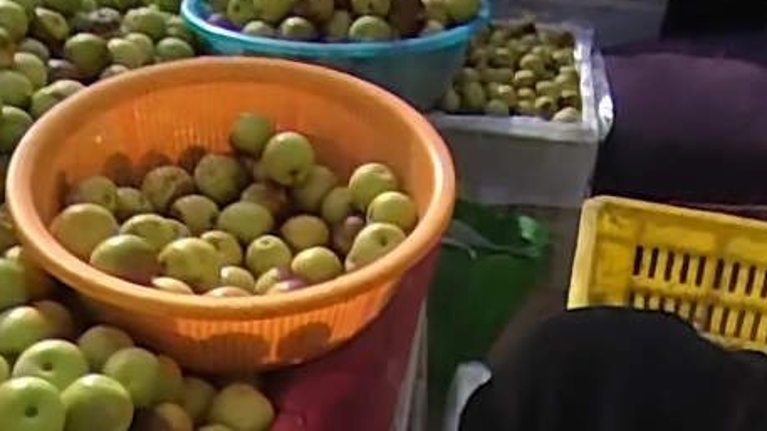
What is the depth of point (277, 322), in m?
0.595
